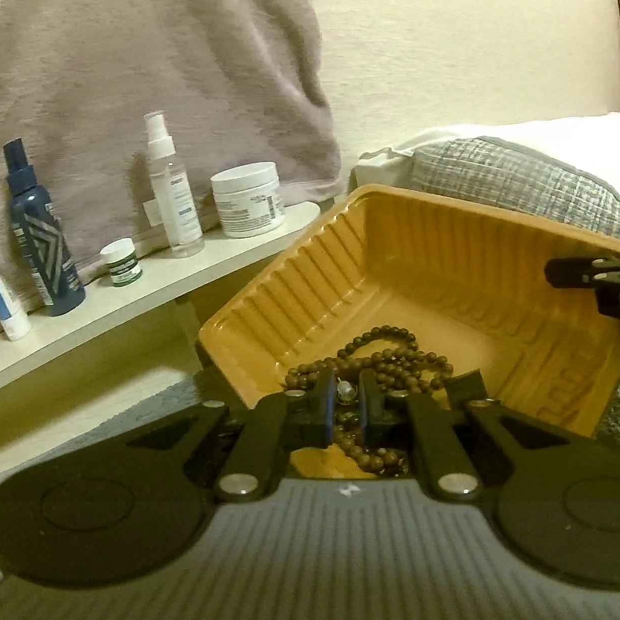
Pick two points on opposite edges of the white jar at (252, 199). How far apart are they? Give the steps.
Actual span: about 5.6 cm
Edges: (216, 207), (278, 194)
Apparent span = sqrt((278 - 216)^2 + (207 - 194)^2) = 63 px
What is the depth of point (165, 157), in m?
0.270
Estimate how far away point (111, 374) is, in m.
0.325
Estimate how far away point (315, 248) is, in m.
0.320
